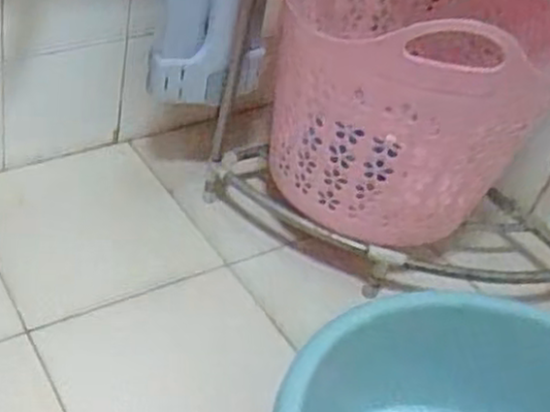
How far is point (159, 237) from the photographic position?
117.5 cm

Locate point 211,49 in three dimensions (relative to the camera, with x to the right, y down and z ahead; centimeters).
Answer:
(-8.6, -21.1, 97.7)

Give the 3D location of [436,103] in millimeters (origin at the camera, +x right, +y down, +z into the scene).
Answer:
(158, -111, 825)

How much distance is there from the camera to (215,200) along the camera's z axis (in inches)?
44.93

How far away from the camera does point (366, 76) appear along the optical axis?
824 millimetres

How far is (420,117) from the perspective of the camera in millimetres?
845

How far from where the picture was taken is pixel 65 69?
1.045m

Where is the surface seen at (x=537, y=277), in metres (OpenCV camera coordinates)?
(0.308, 0.082, 1.045)

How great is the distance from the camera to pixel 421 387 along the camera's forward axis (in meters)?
0.892

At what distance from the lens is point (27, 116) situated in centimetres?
106.9

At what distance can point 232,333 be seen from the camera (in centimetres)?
98.3

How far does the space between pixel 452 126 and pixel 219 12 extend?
0.326 m

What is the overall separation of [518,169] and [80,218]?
0.662 meters

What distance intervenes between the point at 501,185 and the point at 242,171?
38.1 cm

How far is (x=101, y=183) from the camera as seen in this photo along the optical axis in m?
1.163

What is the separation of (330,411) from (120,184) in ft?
1.641
